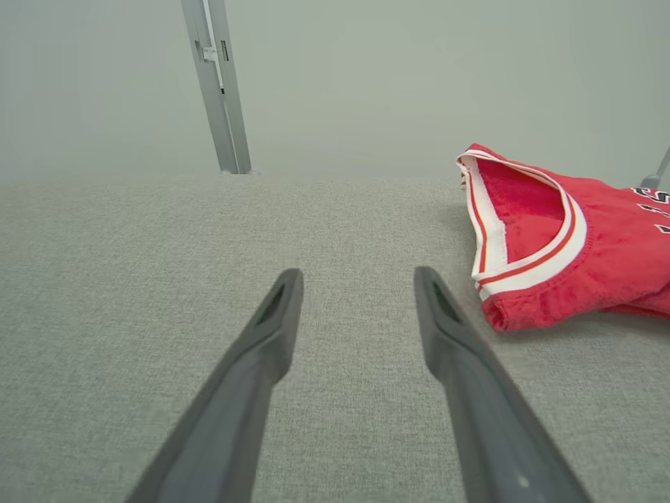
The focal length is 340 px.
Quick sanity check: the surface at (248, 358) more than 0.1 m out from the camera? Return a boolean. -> False
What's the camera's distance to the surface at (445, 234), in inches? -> The depth is 12.6 in.
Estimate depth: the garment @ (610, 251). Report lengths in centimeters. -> I'd estimate 21.4 cm.
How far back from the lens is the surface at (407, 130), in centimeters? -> Its depth is about 73.7 cm.
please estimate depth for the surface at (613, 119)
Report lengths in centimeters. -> About 69.8 cm from the camera.
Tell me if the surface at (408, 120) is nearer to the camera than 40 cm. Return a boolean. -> False
